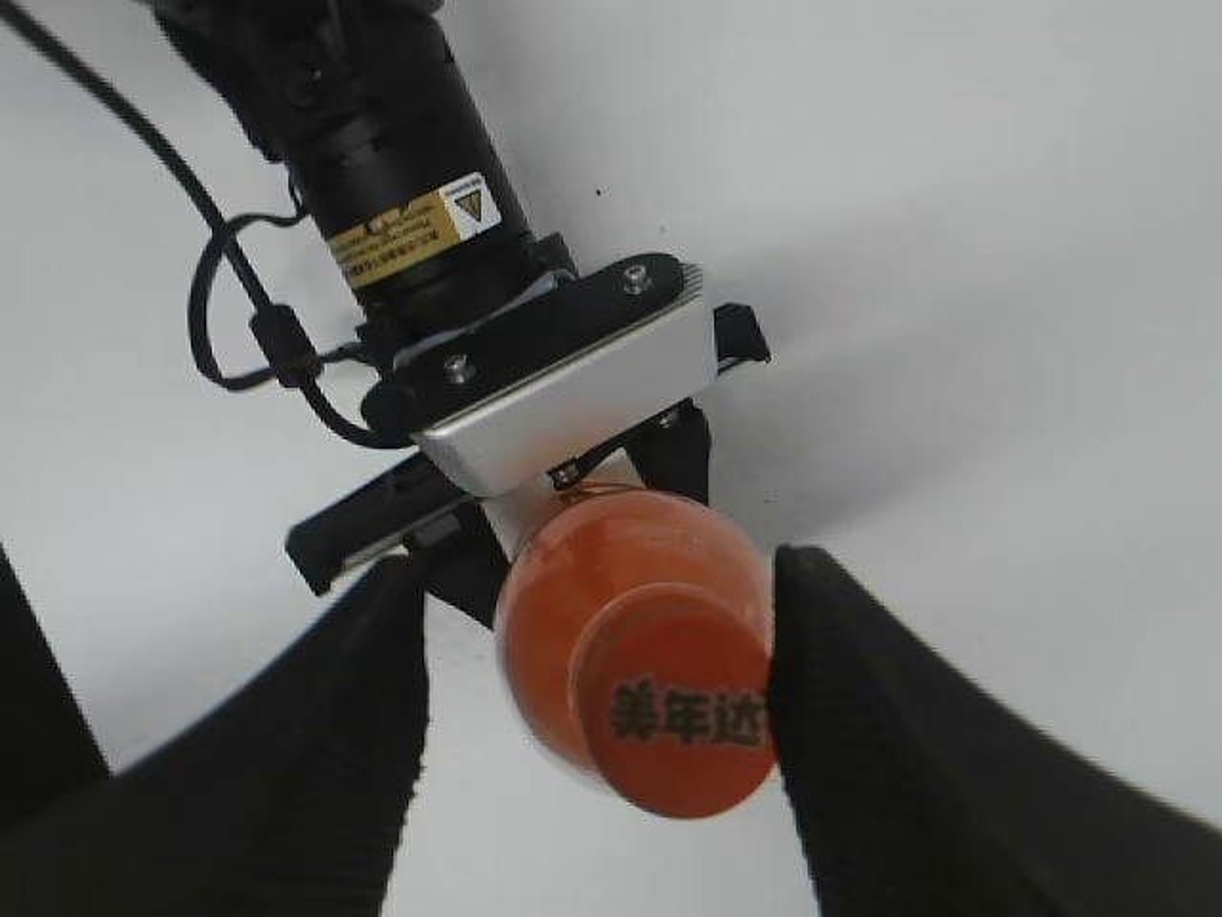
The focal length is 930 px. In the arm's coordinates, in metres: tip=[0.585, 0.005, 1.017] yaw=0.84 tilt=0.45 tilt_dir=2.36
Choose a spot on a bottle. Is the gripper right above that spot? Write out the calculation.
Bottle: at (634, 610)
Going straight down, the gripper lands at: (603, 609)
Offset right in the picture ≈ 0.004 m
Offset up in the picture ≈ 0.000 m
Picture right, in the arm's axes = (cos(yaw), sin(yaw)) = (cos(0.84), sin(0.84)) = (0.667, 0.745)
Picture up, in the arm's axes = (-sin(yaw), cos(yaw)) = (-0.745, 0.667)
Move = offset right × picture right + offset up × picture up = 0.004 × (0.667, 0.745) + 0.000 × (-0.745, 0.667) = (0.003, 0.003) m
New position = tip + move = (0.585, 0.005) + (0.003, 0.003) = (0.588, 0.008) m
Length of the move = √(0.003² + 0.003²) = 0.004 m
Lined up (within 0.02 m)? 0.004 < 0.02, so yes
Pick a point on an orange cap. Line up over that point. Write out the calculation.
Orange cap: at (673, 677)
Going straight down, the gripper lands at: (603, 609)
Offset right in the picture ≈ 0.009 m
Offset up in the picture ≈ -0.009 m
Picture right, in the arm's axes = (cos(yaw), sin(yaw)) = (cos(0.84), sin(0.84)) = (0.667, 0.745)
Picture up, in the arm's axes = (-sin(yaw), cos(yaw)) = (-0.745, 0.667)
Move = offset right × picture right + offset up × picture up = 0.009 × (0.667, 0.745) + (-0.009) × (-0.745, 0.667) = (0.013, 0.001) m
New position = tip + move = (0.585, 0.005) + (0.013, 0.001) = (0.598, 0.006) m
Length of the move = √(0.013² + 0.001²) = 0.013 m
Lined up to begin with (within 0.02 m)? 0.013 < 0.02, so yes
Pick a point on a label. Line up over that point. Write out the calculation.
Label: at (461, 211)
Going straight down, the gripper lands at: (603, 609)
Offset right in the picture ≈ -0.033 m
Offset up in the picture ≈ 0.086 m
Picture right, in the arm's axes = (cos(yaw), sin(yaw)) = (cos(0.84), sin(0.84)) = (0.667, 0.745)
Picture up, in the arm's axes = (-sin(yaw), cos(yaw)) = (-0.745, 0.667)
Move = offset right × picture right + offset up × picture up = -0.033 × (0.667, 0.745) + 0.086 × (-0.745, 0.667) = (-0.086, 0.033) m
New position = tip + move = (0.585, 0.005) + (-0.086, 0.033) = (0.499, 0.038) m
Length of the move = √((-0.086)² + 0.033²) = 0.092 m
Lined up to begin with (within 0.02 m)? 0.092 ≥ 0.02, so no
